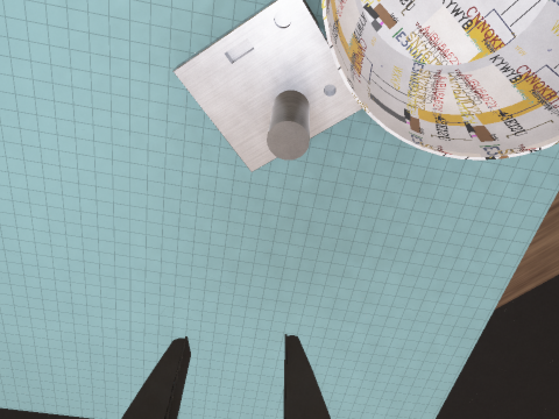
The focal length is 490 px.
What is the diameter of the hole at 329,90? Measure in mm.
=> around 8 millimetres
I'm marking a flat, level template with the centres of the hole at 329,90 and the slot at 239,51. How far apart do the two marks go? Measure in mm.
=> around 57 millimetres
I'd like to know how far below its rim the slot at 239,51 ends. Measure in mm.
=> around 7 millimetres
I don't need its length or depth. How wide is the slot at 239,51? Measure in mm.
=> around 7 millimetres
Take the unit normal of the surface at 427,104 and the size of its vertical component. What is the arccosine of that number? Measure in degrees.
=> around 76 deg
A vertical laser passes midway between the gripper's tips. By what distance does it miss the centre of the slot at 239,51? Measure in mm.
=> around 37 millimetres
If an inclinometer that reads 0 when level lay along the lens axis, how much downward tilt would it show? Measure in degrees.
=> around 57 deg
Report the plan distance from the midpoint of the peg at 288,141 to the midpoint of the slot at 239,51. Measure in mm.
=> around 45 millimetres
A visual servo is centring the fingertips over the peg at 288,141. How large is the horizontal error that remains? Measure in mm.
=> around 9 millimetres
